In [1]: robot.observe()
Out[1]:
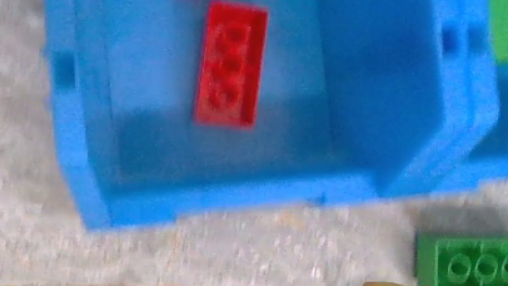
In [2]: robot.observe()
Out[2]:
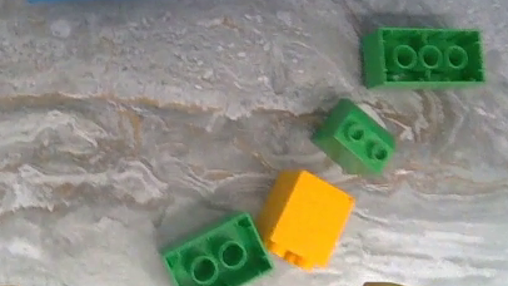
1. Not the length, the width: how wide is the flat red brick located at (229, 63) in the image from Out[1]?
about 3.3 cm
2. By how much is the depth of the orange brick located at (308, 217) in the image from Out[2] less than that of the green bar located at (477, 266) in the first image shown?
4.0 cm
